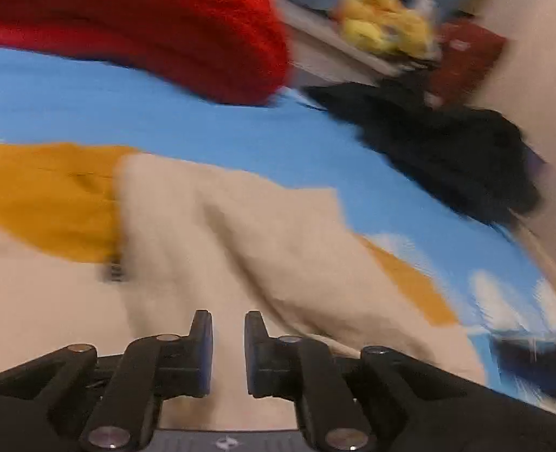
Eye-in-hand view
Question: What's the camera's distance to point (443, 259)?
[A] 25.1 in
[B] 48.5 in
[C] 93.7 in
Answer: [A]

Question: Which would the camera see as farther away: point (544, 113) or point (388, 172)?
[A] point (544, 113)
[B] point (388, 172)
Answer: [A]

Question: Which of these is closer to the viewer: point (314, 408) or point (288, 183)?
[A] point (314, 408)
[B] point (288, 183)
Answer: [A]

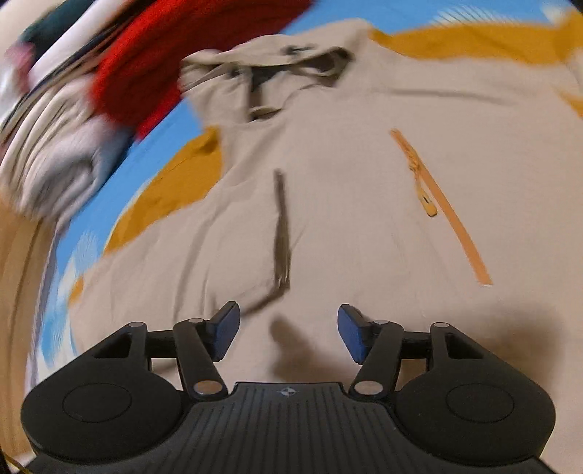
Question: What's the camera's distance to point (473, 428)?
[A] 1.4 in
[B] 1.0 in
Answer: [A]

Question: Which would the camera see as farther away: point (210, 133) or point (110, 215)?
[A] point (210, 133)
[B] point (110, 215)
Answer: [B]

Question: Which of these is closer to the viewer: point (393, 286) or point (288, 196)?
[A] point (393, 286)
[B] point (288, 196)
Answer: [A]

